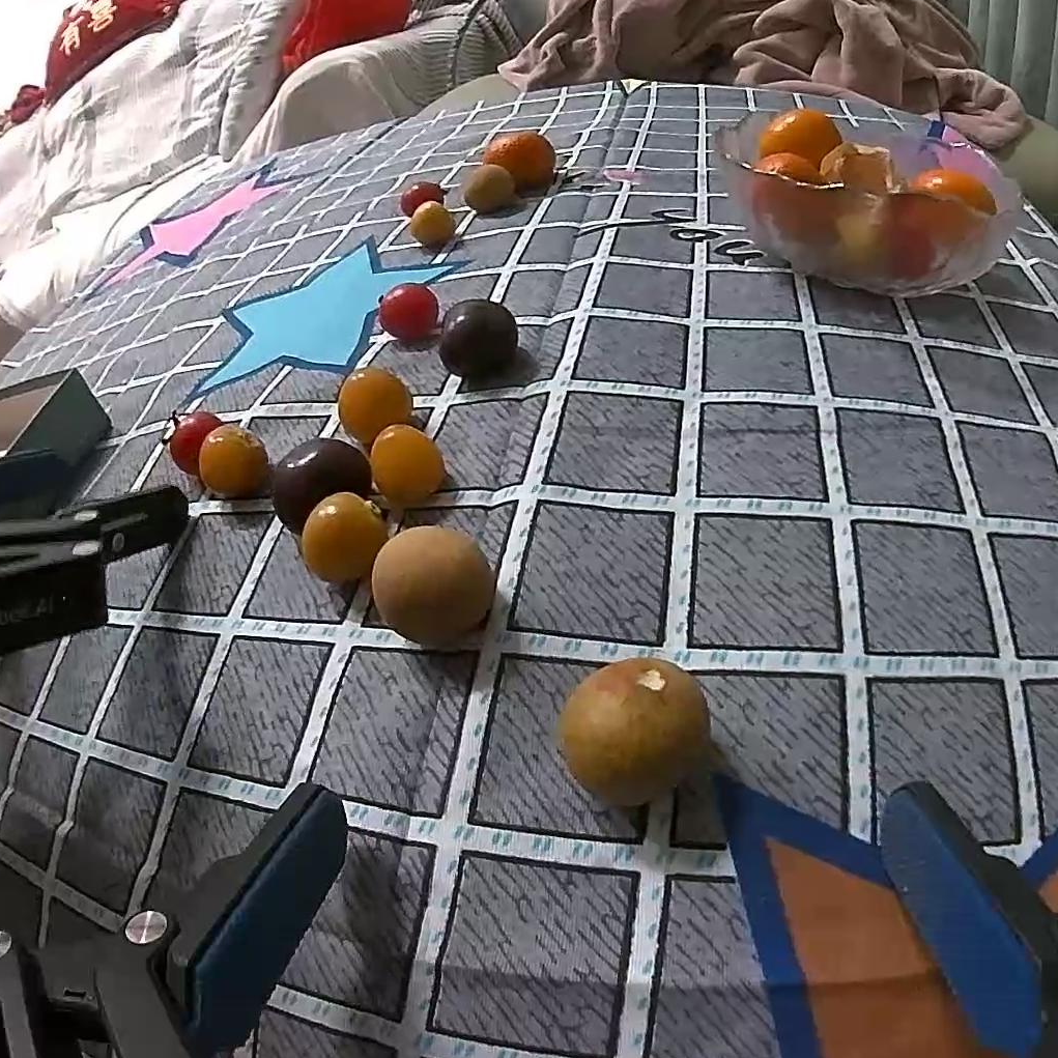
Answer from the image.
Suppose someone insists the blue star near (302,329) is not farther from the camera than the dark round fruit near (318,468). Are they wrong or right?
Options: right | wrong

wrong

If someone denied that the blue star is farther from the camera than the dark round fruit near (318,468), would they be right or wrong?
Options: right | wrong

wrong

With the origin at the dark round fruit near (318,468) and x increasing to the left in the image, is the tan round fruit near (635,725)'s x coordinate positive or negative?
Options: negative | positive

negative

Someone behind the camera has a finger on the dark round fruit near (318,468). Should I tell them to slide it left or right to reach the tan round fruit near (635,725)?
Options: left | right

right

